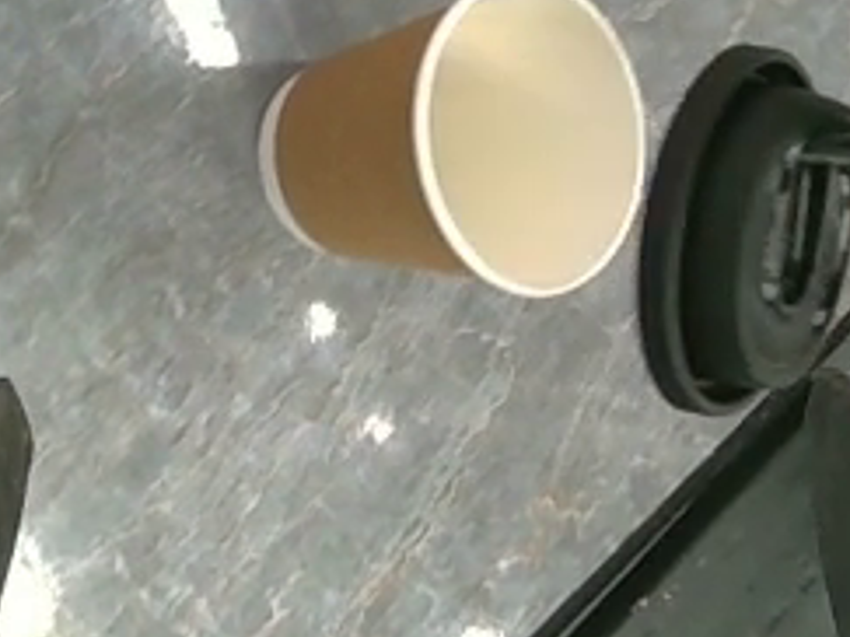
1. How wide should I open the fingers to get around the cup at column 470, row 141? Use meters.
0.110 m.
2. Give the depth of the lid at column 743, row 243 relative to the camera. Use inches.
11.8 in.
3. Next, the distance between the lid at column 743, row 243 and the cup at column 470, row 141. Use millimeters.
130 mm.
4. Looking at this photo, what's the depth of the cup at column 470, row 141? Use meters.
0.414 m.
